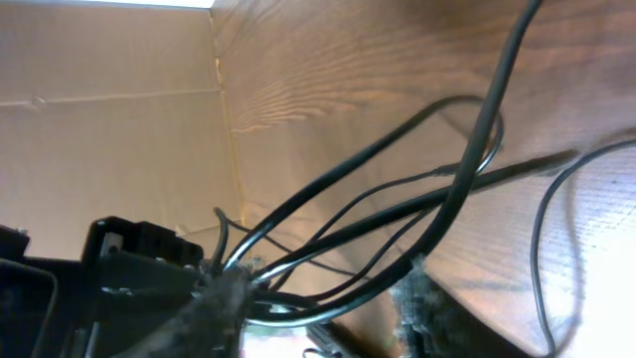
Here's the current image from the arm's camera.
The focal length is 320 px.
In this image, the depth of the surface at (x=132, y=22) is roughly 783mm.
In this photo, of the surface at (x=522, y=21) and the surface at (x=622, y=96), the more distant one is the surface at (x=522, y=21).
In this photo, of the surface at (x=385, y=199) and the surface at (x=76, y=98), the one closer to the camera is the surface at (x=385, y=199).
